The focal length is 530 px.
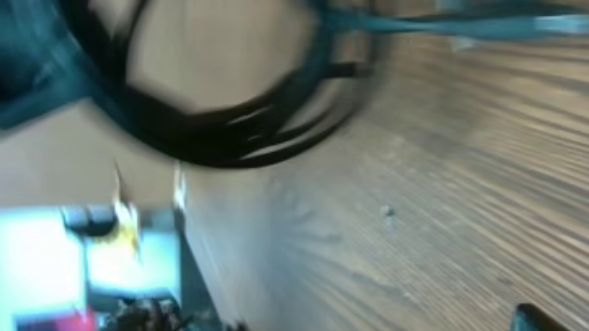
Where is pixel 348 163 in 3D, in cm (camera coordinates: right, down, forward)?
(3.5, -0.1, 33.4)

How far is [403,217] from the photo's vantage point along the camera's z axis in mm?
274

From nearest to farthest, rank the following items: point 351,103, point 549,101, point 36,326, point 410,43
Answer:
point 549,101
point 410,43
point 351,103
point 36,326

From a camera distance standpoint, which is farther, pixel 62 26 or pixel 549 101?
pixel 549 101

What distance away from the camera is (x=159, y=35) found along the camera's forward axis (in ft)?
2.93

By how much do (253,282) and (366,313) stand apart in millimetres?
255

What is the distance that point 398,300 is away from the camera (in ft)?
0.93

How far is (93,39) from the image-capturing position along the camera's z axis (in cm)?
16.0

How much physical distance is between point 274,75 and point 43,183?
23.99 inches

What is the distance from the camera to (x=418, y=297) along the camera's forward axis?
265 mm

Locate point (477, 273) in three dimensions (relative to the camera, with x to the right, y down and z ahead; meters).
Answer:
(0.078, 0.046, 0.220)

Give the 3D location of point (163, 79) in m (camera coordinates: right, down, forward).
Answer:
(-0.217, -0.147, 0.911)

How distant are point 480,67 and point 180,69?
761 millimetres

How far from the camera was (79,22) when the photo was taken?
15.9 cm

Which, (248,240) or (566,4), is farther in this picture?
(248,240)

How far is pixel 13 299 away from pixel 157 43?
3.07 metres

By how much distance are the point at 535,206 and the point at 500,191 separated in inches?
0.76

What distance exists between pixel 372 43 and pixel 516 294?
0.16 meters

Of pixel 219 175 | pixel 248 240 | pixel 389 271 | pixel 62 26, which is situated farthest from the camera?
pixel 219 175

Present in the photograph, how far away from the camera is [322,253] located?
15.07 inches

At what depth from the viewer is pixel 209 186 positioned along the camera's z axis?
29.97 inches

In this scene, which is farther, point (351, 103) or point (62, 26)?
point (351, 103)

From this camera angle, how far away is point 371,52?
298 mm
